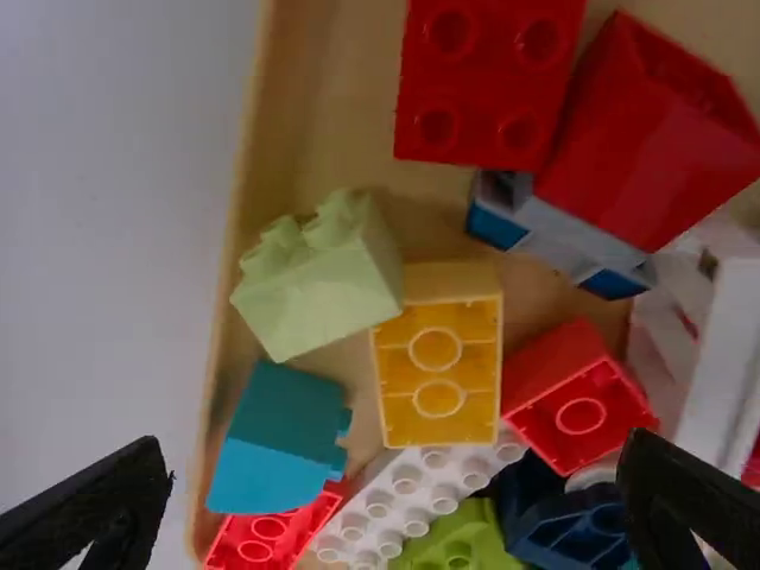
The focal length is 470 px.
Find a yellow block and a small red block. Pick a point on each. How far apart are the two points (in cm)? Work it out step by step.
Yellow block: at (437, 387), depth ~ 12.3 cm
Small red block: at (580, 392), depth ~ 12.1 cm
Offset across the image ~ 3.7 cm
Depth offset = 12.3 - 12.1 = 0.2 cm
Distance = sqrt(offset across the image**2 + depth offset**2) = sqrt(3.7**2 + 0.2**2) = 3.7 cm
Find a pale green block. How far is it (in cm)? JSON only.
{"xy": [323, 279], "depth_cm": 9.7}
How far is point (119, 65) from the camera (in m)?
0.11
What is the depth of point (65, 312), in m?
0.14
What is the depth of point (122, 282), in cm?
13.6
